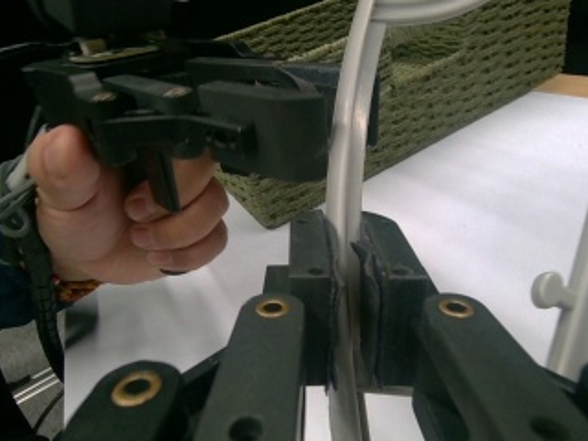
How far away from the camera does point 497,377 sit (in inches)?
2.02

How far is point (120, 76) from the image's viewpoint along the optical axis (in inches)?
5.92

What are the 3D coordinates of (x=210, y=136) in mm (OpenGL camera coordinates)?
(-25, 25, -120)

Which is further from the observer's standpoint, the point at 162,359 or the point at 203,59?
the point at 162,359

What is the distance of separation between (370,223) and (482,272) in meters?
0.175

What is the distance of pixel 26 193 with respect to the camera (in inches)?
7.80

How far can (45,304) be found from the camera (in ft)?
0.788

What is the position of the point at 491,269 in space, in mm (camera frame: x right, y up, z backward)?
(119, -29, -236)

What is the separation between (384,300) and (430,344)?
0.041 feet

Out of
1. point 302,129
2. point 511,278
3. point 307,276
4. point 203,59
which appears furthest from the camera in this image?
point 511,278

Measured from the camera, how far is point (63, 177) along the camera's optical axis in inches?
6.14

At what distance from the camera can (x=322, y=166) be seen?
9.5 cm

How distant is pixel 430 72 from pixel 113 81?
0.286 meters

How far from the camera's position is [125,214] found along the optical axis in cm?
19.8

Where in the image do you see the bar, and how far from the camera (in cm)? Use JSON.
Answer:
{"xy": [348, 157], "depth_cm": 9.3}

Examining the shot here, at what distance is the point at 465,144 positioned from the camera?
0.363 meters

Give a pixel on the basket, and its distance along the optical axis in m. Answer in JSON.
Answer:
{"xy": [469, 65], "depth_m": 0.362}

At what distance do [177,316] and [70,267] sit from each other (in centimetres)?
7.8

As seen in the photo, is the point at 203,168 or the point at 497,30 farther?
the point at 497,30
